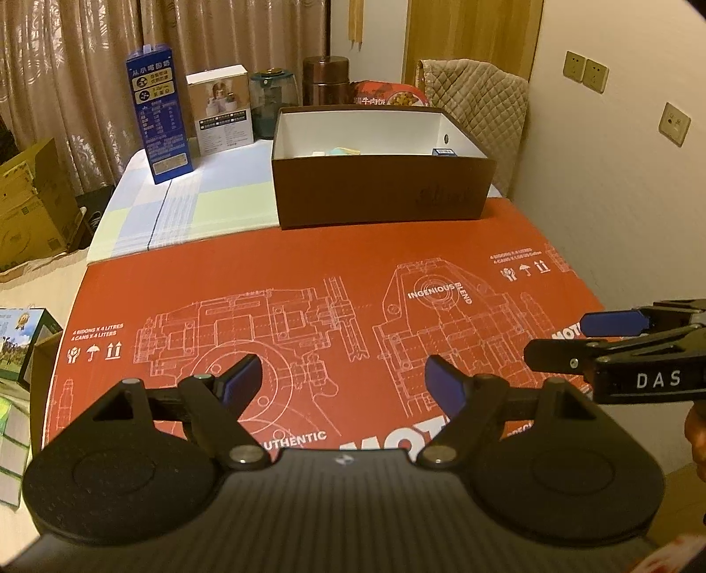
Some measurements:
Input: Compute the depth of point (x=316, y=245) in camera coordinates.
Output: About 474 mm.
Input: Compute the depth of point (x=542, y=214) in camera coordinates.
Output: About 1002 mm.
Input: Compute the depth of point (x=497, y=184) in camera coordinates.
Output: About 1031 mm.
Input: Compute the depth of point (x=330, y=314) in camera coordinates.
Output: About 388 mm.
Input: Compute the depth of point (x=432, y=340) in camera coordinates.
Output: About 363 mm.
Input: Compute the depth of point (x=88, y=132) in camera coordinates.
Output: About 1180 mm.
